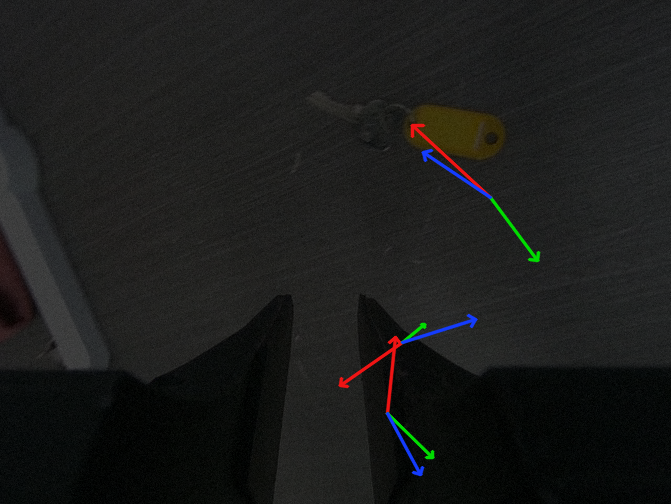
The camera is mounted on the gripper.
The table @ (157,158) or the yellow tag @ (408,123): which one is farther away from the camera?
the table
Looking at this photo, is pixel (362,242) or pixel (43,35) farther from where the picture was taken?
pixel (43,35)
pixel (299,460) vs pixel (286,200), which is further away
pixel (299,460)
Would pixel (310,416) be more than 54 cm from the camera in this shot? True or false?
false
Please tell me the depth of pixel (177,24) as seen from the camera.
around 24.1 cm
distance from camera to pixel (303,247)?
around 25.2 cm
